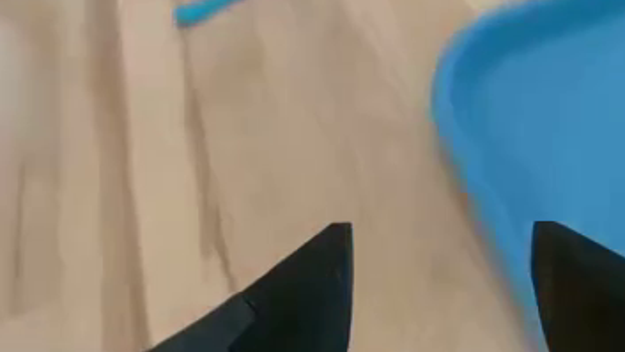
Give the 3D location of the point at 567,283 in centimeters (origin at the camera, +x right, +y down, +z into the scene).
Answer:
(3.9, 1.7, 8.4)

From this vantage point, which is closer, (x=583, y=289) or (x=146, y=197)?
(x=583, y=289)

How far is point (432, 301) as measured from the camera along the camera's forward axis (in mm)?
276

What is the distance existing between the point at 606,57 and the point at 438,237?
15.1cm

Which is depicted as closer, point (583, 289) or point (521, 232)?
point (583, 289)

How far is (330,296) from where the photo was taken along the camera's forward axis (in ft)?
0.271

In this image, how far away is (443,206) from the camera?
11.78 inches

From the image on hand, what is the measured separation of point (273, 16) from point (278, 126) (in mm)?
96

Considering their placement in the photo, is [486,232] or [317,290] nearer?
[317,290]

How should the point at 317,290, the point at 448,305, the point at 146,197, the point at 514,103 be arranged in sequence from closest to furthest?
the point at 317,290 → the point at 448,305 → the point at 514,103 → the point at 146,197

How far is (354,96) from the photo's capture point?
351 mm

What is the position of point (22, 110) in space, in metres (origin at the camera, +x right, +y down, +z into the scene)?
(-0.199, -0.046, 0.420)

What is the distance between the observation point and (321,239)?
0.318 feet

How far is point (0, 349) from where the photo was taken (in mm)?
328

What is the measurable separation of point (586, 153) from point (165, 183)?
0.799 ft

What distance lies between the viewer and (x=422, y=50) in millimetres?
355

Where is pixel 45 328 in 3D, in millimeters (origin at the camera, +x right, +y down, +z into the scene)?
(-141, 81, 327)

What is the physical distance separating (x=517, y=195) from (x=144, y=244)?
0.208 meters

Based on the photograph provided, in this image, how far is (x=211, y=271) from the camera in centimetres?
31.7

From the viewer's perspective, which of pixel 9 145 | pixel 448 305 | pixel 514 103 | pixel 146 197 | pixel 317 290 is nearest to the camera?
pixel 317 290

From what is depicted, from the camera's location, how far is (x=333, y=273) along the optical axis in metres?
0.084

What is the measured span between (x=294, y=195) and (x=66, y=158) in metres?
0.160

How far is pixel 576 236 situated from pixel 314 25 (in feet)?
1.055
